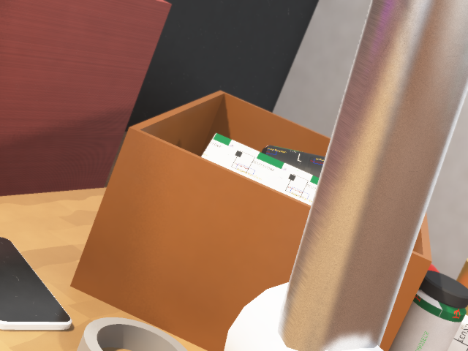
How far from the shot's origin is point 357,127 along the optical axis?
0.486m

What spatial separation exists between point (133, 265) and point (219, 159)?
6.39 inches

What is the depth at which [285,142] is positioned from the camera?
114.9 cm

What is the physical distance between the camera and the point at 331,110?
4.657 meters

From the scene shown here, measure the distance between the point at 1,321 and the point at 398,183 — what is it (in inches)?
14.65

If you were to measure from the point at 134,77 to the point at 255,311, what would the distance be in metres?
0.866

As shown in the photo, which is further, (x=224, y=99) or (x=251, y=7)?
(x=251, y=7)

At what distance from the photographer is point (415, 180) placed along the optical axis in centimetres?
48.7

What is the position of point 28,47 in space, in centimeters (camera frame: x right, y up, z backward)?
(-28.0, 17.5, -114.6)

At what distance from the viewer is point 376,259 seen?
50.2cm

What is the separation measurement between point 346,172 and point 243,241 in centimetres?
29.4

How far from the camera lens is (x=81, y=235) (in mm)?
946

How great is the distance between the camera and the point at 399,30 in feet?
1.513

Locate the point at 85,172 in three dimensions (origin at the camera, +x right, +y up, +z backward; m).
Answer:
(-0.245, 0.005, -1.389)

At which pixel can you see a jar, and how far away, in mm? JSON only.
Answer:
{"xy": [433, 315], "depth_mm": 854}

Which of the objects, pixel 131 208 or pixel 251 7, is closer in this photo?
pixel 131 208

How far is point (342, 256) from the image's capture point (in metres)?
0.504

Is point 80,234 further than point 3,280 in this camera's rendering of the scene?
Yes
